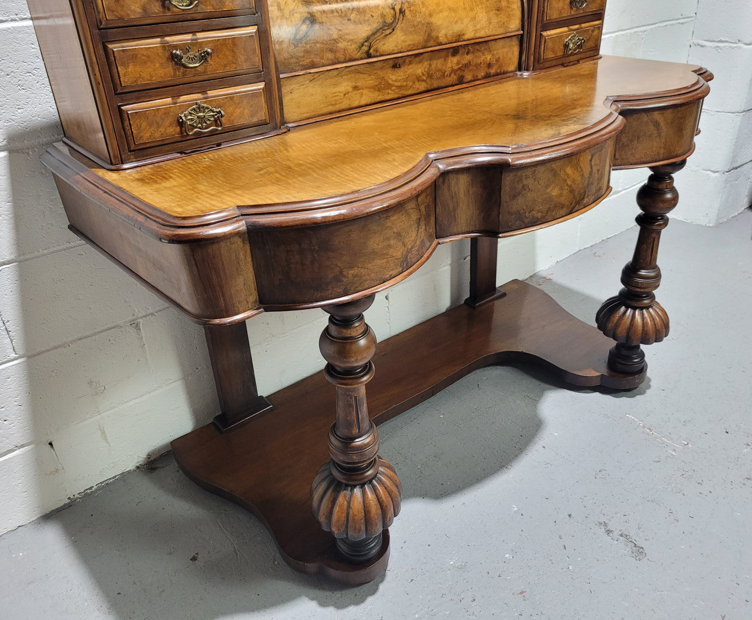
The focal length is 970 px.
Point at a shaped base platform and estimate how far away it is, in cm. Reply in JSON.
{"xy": [394, 389], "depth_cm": 255.2}
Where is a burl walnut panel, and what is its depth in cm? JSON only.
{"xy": [396, 77], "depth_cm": 217.3}
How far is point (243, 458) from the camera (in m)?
2.350
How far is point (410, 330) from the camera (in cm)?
283.5
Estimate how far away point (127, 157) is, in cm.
183.1
